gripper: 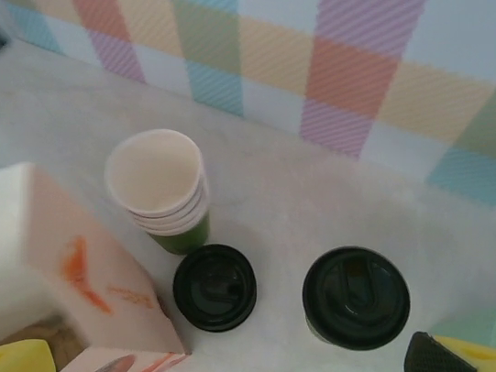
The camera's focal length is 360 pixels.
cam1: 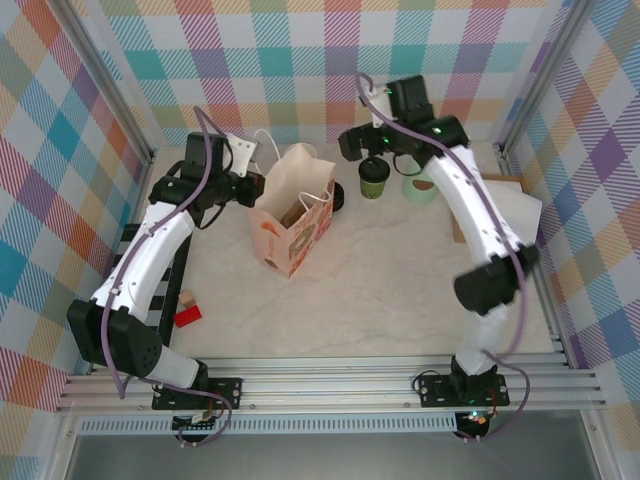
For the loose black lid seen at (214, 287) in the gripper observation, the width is 91 millimeters.
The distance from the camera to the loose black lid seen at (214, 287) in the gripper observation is 396 millimeters.
